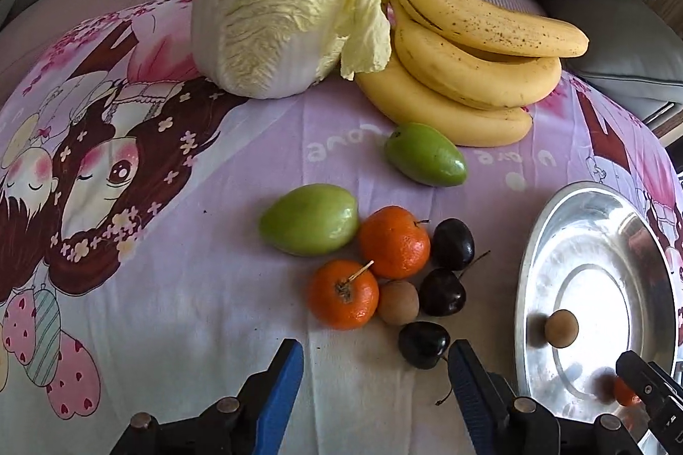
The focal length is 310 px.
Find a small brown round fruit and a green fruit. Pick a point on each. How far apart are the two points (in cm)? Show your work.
Small brown round fruit: at (398, 306), depth ≈ 16.5 cm
Green fruit: at (314, 220), depth ≈ 15.4 cm
Offset across the image ≈ 6.3 cm
Depth offset = 16.5 - 15.4 = 1.1 cm
Total distance = √(offset across the image² + depth offset²) = √(6.3² + 1.1²) = 6.4 cm
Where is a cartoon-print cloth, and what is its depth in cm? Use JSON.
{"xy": [127, 283], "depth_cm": 15.0}
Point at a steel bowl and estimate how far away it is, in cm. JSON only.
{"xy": [594, 258], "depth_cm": 22.3}
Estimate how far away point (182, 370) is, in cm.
14.6
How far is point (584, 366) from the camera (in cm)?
19.7
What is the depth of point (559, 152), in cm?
24.6
